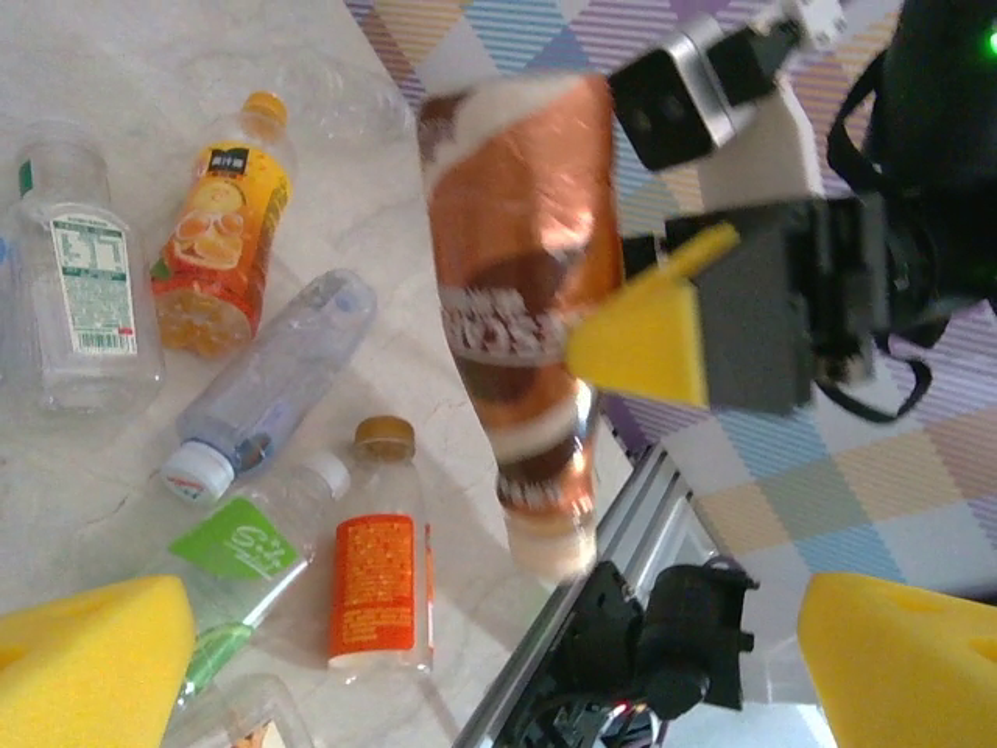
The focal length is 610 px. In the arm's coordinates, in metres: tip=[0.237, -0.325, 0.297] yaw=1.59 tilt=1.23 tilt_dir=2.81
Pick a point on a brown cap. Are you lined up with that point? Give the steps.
Brown cap: at (385, 437)
Spot straight below the gripper: (36, 744)
Error right in the image ≈ 0.121 m
Error up in the image ≈ 0.176 m
Image right, in the arm's axes = (cos(yaw), sin(yaw)) = (cos(1.59), sin(1.59)) = (-0.019, 1.000)
Image up, in the arm's axes = (-sin(yaw), cos(yaw)) = (-1.000, -0.019)
Move = error right × image right + error up × image up = 0.121 × (-0.019, 1.000) + 0.176 × (-1.000, -0.019) = (-0.178, 0.118) m
Target = tip + move = (0.237, -0.325) + (-0.178, 0.118) = (0.059, -0.207) m
Length of the move = √((-0.178)² + 0.118²) = 0.214 m
Lined up (within 0.02 m)? 0.214 ≥ 0.02, so no
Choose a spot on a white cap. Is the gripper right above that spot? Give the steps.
White cap: at (198, 471)
Spot straight below the gripper: (36, 744)
Error right in the image ≈ 0.017 m
Error up in the image ≈ 0.116 m
Image right, in the arm's axes = (cos(yaw), sin(yaw)) = (cos(1.59), sin(1.59)) = (-0.019, 1.000)
Image up, in the arm's axes = (-sin(yaw), cos(yaw)) = (-1.000, -0.019)
Move = error right × image right + error up × image up = 0.017 × (-0.019, 1.000) + 0.116 × (-1.000, -0.019) = (-0.116, 0.015) m
Target = tip + move = (0.237, -0.325) + (-0.116, 0.015) = (0.121, -0.310) m
Length of the move = √((-0.116)² + 0.015²) = 0.117 m
Lined up (within 0.02 m)? 0.117 ≥ 0.02, so no
